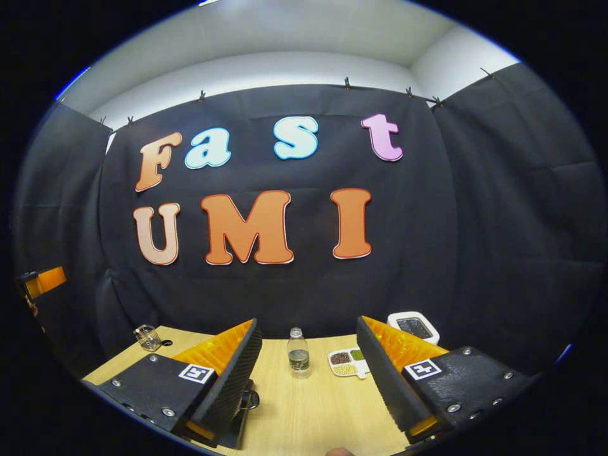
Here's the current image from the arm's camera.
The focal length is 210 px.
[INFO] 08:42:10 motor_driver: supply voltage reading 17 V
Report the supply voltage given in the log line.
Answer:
17 V
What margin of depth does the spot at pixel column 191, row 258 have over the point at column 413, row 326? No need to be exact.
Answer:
roughly 25 centimeters
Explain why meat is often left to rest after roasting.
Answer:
Resting lets the juices redistribute so the meat stays moist when it is cut.
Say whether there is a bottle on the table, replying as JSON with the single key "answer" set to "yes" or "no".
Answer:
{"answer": "yes"}
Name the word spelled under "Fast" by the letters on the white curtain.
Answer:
UMI, but the curtain is black.
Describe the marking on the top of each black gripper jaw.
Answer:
A black-and-white square fiducial marker
